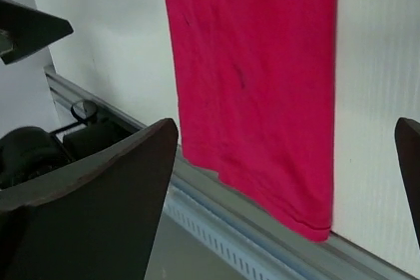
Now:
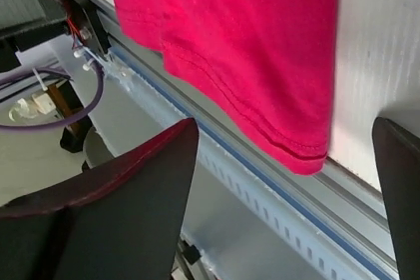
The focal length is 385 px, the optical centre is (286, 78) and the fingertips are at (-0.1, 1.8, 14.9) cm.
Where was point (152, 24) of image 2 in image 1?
[209, 151]
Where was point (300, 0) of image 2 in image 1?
[314, 132]
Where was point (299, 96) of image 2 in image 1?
[313, 188]
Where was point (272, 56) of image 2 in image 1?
[297, 164]
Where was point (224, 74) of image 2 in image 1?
[263, 179]
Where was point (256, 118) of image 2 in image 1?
[286, 206]
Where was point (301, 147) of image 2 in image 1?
[315, 221]
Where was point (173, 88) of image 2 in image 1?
[219, 204]
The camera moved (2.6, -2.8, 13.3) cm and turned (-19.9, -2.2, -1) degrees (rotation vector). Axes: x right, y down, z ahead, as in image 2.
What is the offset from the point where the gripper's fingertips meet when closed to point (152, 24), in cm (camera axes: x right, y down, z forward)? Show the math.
Same point in image 1: (209, 151)
Lens distortion: small
Corrected for the turn = (209, 151) rotated by (19.9, 2.2, 1) degrees = (225, 15)
Shift in x = 225 - 152 = 73 px
Pixels from centre = 225 - 286 = -61 px
Depth = (focal length · move right - pixels from centre · move ahead) / shift = (385 · 2.6 - (-61) · 13.3) / 73 = (1001 - (-811.3)) / 73 = 1812.3 / 73 = 24.8 cm
Right of the camera = (x - centre x) · depth / focal length = (152 - 286) · 24.8 / 385 = -8.6 cm
Down from the camera = (y - centre y) · depth / focal length = (24 - 78) · 24.8 / 385 = -3.5 cm
From the fingertips = (right, down, depth) - fingertips = (-8.6, -3.5, 24.8) - (-0.1, 1.8, 14.9) = (-8.5, -5.3, 9.9) cm
Between the fingers? no
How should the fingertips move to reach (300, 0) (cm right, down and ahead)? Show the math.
Same point in image 1: (314, 132)
Lens distortion: small
Corrected for the turn = (314, 132) rotated by (19.9, 2.2, 1) degrees = (330, -3)
Shift in x = 330 - 300 = 30 px
Pixels from centre = 330 - 286 = 44 px
Depth = (focal length · move right - pixels from centre · move ahead) / shift = (385 · 2.6 - 44 · 13.3) / 30 = (1001 - 585.2) / 30 = 415.8 / 30 = 13.9 cm
Right of the camera = (x - centre x) · depth / focal length = (300 - 286) · 13.9 / 385 = 0.5 cm
Down from the camera = (y - centre y) · depth / focal length = (0 - 78) · 13.9 / 385 = -2.8 cm
From the fingertips = (right, down, depth) - fingertips = (0.5, -2.8, 13.9) - (-0.1, 1.8, 14.9) = (0.6, -4.6, -1.0) cm
Between the fingers? no
